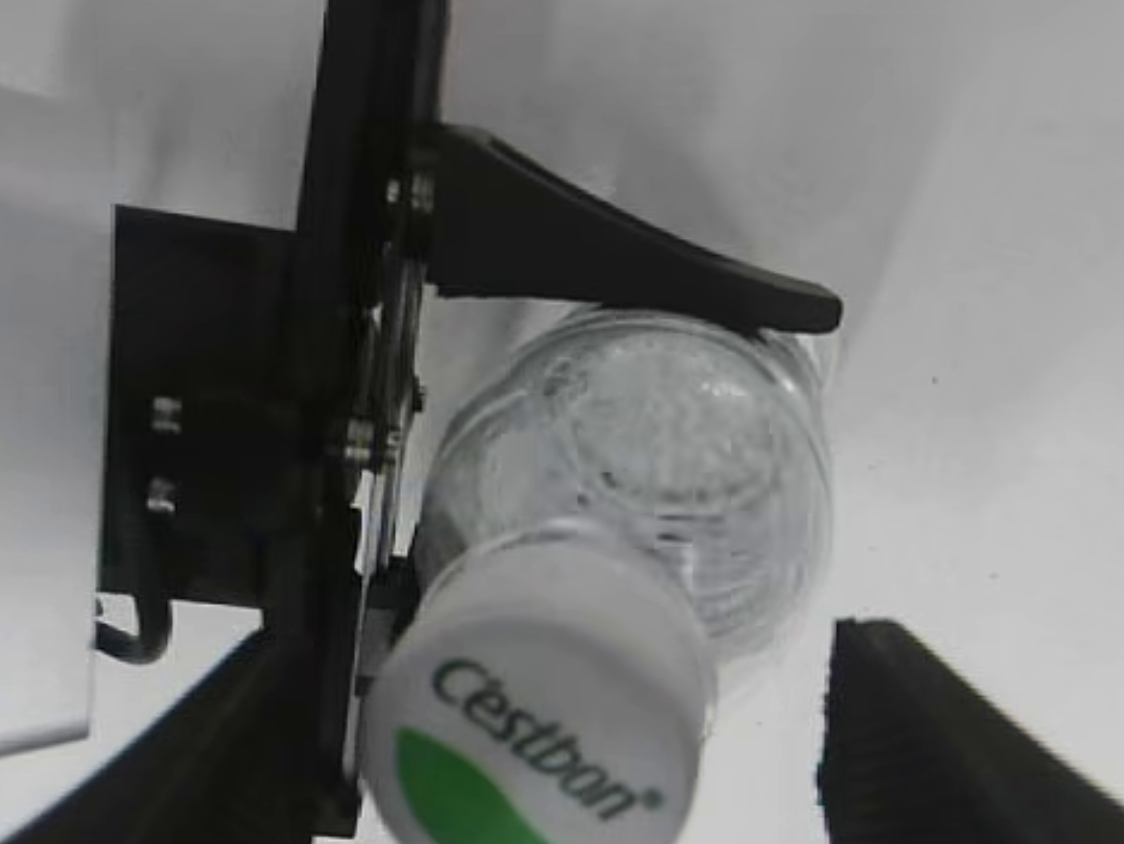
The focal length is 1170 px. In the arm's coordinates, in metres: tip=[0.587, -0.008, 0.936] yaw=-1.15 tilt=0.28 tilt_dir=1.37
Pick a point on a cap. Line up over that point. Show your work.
Cap: at (535, 758)
Going straight down, the gripper lands at: (572, 713)
Offset right in the picture ≈ 0.001 m
Offset up in the picture ≈ 0.007 m (measured parallel to the ground, though from here the point appears below the landing spot)
Picture right, in the arm's axes = (cos(yaw), sin(yaw)) = (cos(-1.15), sin(-1.15)) = (0.408, -0.913)
Picture up, in the arm's axes = (-sin(yaw), cos(yaw)) = (0.913, 0.408)
Move = offset right · picture right + offset up · picture up = 0.001 · (0.408, -0.913) + 0.007 · (0.913, 0.408) = (0.007, 0.002) m
Target = tip + move = (0.587, -0.008) + (0.007, 0.002) = (0.594, -0.006) m
Distance to move = √(0.007² + 0.002²) = 0.007 m
Lined up to begin with (within 0.02 m)? 0.007 < 0.02, so yes
